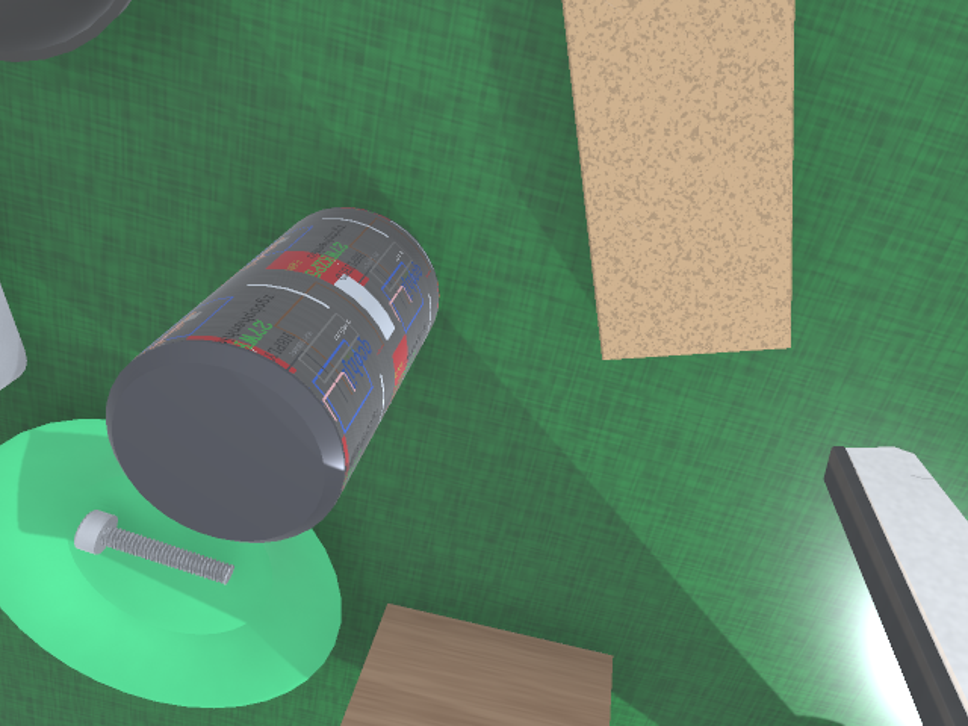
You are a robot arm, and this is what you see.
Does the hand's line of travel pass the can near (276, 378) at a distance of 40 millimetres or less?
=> No
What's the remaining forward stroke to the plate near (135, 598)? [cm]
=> 21.3
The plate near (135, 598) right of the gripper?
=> No
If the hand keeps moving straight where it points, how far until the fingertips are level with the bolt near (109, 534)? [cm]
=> 20.8
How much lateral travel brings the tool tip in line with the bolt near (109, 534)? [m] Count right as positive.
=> -0.196
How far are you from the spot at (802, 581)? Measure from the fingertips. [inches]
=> 13.2
